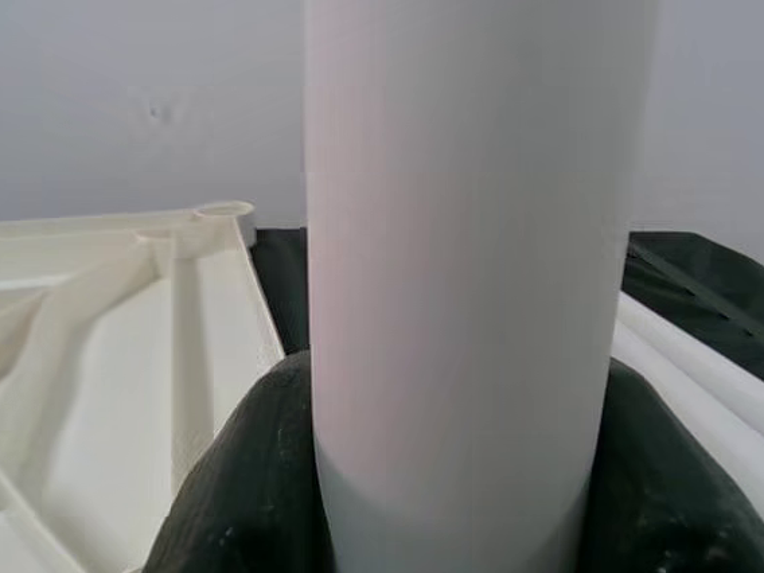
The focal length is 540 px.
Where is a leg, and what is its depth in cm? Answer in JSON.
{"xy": [472, 202], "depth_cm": 5.3}
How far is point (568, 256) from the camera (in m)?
0.055
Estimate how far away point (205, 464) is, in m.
0.064
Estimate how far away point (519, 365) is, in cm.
5.6
